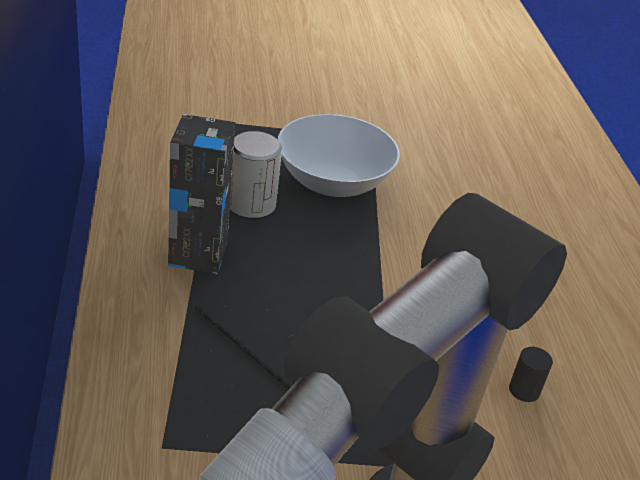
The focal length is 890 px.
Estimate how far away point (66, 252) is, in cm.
216.8
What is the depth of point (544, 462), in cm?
102.8
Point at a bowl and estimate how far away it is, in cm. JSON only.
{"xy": [337, 154], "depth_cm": 146.3}
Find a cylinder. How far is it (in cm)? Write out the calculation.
Position in the image: (530, 374)
Endpoints: (520, 399), (540, 348)
Span in pixels = sqrt((540 - 520)**2 + (399 - 348)**2) = 55 px
Physical span ~ 6.8 cm
Distance from the camera = focal length * physical span / span in pixels = 890 * 6.8 / 55 = 110.0 cm
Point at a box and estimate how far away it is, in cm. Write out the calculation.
Position in the image: (200, 192)
Endpoints: (193, 269), (204, 117)
Span in pixels = sqrt((204 - 193)**2 + (269 - 117)**2) = 152 px
Physical span ~ 20.9 cm
Distance from the camera = focal length * physical span / span in pixels = 890 * 20.9 / 152 = 122.4 cm
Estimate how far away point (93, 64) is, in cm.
293.6
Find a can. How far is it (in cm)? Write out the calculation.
Position in the image: (255, 174)
Endpoints: (253, 218), (258, 132)
Span in pixels = sqrt((258 - 253)**2 + (218 - 132)**2) = 86 px
Physical span ~ 12.5 cm
Distance from the camera = focal length * physical span / span in pixels = 890 * 12.5 / 86 = 129.4 cm
